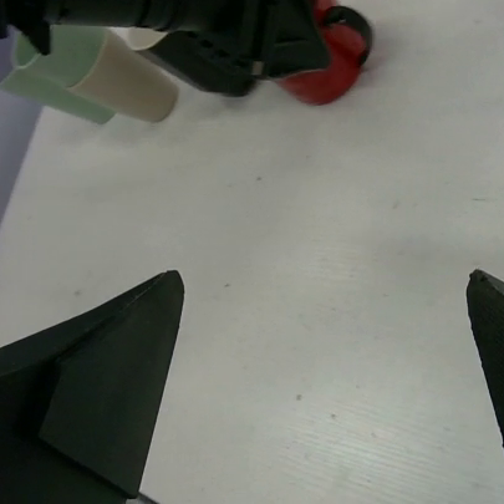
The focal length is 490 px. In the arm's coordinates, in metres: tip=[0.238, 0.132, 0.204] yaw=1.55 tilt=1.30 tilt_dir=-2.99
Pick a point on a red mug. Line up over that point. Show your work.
Red mug: at (347, 34)
Where the gripper would land: (490, 340)
Offset right in the picture ≈ -0.070 m
Offset up in the picture ≈ 0.233 m
Picture right, in the arm's axes = (cos(yaw), sin(yaw)) = (cos(1.55), sin(1.55)) = (0.021, 1.000)
Picture up, in the arm's axes = (-sin(yaw), cos(yaw)) = (-1.000, 0.021)
Move = offset right × picture right + offset up × picture up = -0.070 × (0.021, 1.000) + 0.233 × (-1.000, 0.021) = (-0.234, -0.065) m
Target = tip + move = (0.238, 0.132) + (-0.234, -0.065) = (0.004, 0.067) m
Distance to move = √((-0.234)² + (-0.065)²) = 0.243 m
Already lined up (within 0.02 m)? 0.243 ≥ 0.02, so no
